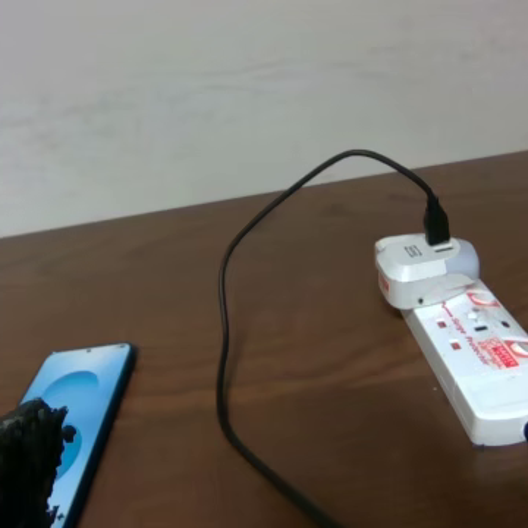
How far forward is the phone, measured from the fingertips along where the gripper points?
Approximately 20.1 centimetres.
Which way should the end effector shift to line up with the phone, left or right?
That's left.
